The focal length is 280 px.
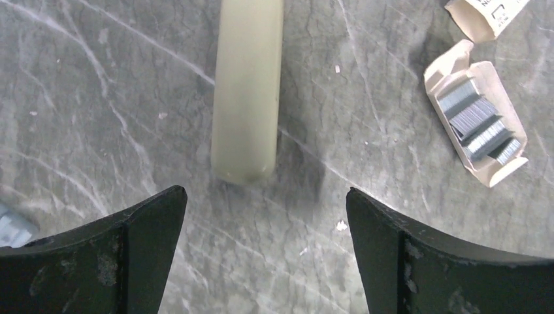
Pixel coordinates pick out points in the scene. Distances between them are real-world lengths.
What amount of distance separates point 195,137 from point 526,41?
0.209 meters

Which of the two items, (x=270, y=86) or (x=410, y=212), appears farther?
(x=410, y=212)

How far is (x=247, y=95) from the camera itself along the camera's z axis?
120 millimetres

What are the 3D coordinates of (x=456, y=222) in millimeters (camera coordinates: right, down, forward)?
(120, 43, 186)

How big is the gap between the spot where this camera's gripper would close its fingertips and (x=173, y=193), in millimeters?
46

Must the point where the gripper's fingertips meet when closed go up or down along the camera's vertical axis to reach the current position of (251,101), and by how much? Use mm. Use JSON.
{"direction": "up", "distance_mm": 42}

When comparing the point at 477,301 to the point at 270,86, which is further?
the point at 270,86

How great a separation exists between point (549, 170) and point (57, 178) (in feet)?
1.028

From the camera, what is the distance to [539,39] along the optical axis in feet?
0.555

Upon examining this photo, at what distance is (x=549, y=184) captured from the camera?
18.4 centimetres

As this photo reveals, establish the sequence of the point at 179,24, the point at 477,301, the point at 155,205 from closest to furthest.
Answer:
the point at 477,301
the point at 155,205
the point at 179,24

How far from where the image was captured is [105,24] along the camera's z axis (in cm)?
15.9

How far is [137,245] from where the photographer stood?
0.318 feet

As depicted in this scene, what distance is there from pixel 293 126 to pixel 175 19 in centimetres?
9.2

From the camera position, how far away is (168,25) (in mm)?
161

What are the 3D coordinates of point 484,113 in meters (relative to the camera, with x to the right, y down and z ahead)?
(0.123, -0.027, 0.164)

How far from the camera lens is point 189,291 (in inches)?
7.38

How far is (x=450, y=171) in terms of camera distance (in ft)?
0.592

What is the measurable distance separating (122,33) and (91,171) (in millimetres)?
84

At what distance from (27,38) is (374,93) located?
0.204m

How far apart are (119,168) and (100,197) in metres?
0.023

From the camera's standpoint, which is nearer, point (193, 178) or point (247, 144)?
point (247, 144)

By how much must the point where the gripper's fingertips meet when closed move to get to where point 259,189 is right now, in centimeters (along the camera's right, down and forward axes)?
(-0.5, 0.2, 2.9)

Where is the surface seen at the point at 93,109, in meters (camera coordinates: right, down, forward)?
(-0.109, -0.029, 0.167)

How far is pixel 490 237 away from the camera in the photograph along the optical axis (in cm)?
18.9

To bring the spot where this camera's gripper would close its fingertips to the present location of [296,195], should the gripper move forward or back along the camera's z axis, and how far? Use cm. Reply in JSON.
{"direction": "forward", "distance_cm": 3.0}

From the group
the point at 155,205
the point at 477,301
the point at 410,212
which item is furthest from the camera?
the point at 410,212
